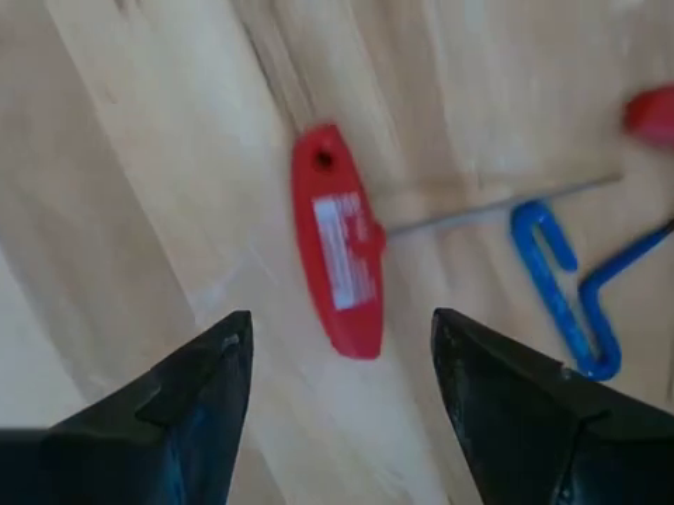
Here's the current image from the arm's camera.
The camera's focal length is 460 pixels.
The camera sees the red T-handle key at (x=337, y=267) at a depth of 0.145 metres.
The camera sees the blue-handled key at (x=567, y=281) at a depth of 0.182 metres.
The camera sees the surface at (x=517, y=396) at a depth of 0.077 metres.
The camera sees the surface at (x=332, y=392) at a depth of 0.168 metres.
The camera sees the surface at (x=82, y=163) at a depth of 0.137 metres.
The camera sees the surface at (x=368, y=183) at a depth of 0.159 metres.
